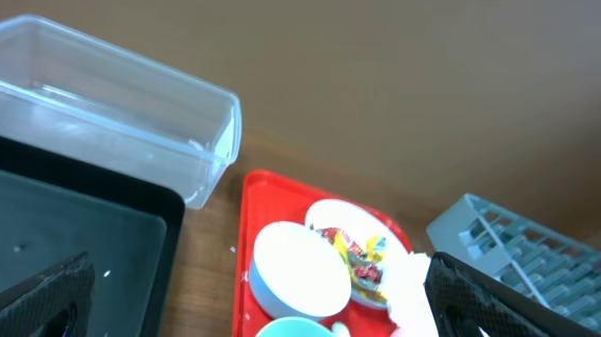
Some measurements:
The lateral move that lines the hand up with the black tray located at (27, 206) is 236 mm to the left.
Along where the gripper points, the separation between its tips and the black tray is 208 mm.
